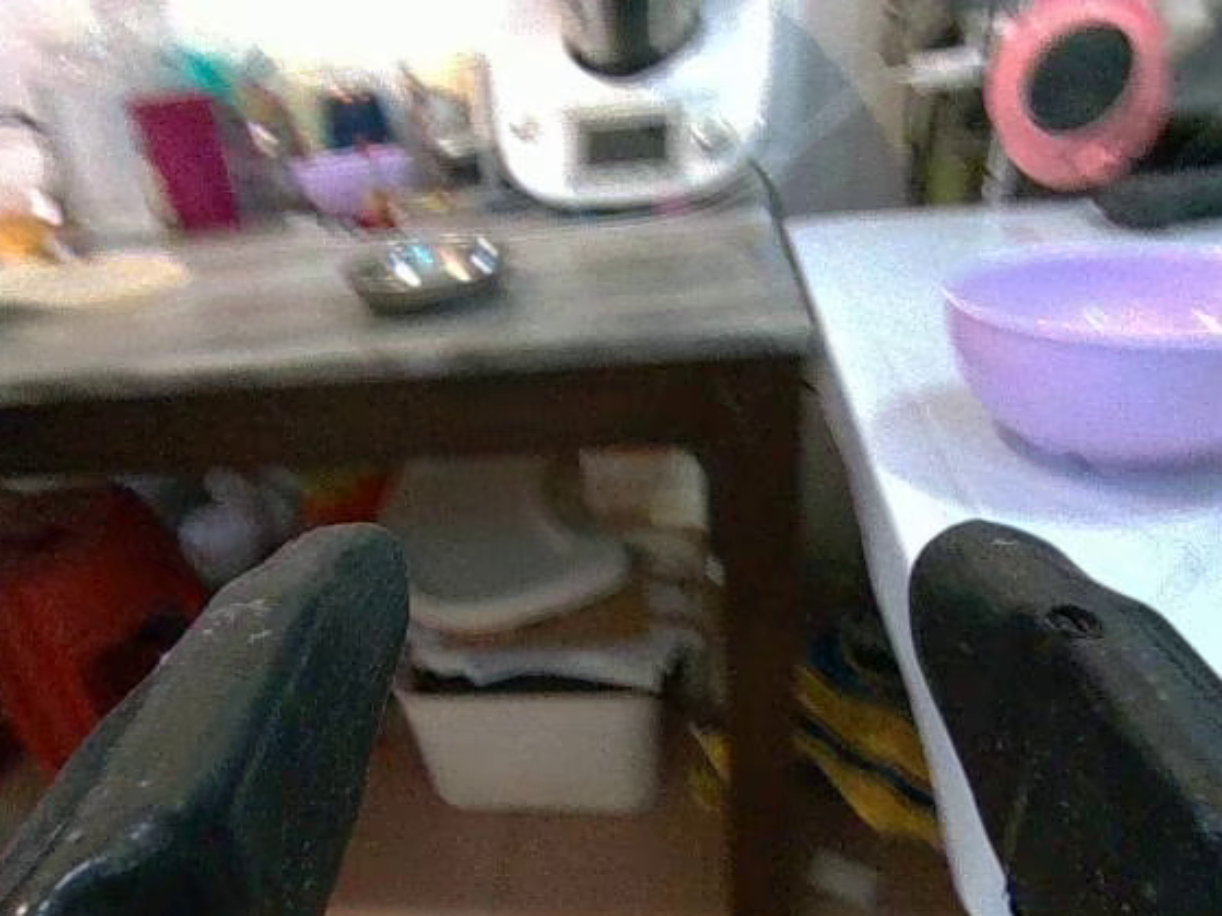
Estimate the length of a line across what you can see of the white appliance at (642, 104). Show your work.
Physical size ≈ 27.6 cm
Endpoints: (490, 104), (766, 104)
Size in pixels = 766 − 490 = 276 px
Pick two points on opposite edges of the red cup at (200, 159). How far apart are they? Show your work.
Physical size ≈ 7.5 cm
Endpoints: (159, 170), (223, 154)
Size in pixels = √((223 − 159)² + (170 − 154)²) = 66 px
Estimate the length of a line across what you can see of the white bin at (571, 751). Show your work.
Physical size ≈ 27.9 cm
Endpoints: (420, 750), (658, 752)
Size in pixels = √((658 − 420)² + (752 − 750)²) = 238 px
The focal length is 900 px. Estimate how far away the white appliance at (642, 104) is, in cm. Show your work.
Distance = focal length × physical size ÷ size in pixels = 900 × 27.6 ÷ 276 = 90.0 cm
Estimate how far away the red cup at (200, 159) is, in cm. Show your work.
Distance = focal length × physical size ÷ size in pixels = 900 × 7.5 ÷ 66 = 102.3 cm
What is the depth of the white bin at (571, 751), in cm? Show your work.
Distance = focal length × physical size ÷ size in pixels = 900 × 27.9 ÷ 238 = 105.5 cm
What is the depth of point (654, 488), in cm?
115.4
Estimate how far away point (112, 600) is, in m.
0.914
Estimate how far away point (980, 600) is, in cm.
8.6
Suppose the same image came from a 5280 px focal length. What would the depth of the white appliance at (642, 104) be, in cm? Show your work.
Distance = focal length × physical size ÷ size in pixels = 5280 × 27.6 ÷ 276 = 528.0 cm
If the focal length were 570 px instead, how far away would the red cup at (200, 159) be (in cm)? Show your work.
Distance = focal length × physical size ÷ size in pixels = 570 × 7.5 ÷ 66 = 64.8 cm
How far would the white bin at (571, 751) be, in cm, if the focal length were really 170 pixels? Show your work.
Distance = focal length × physical size ÷ size in pixels = 170 × 27.9 ÷ 238 = 19.9 cm
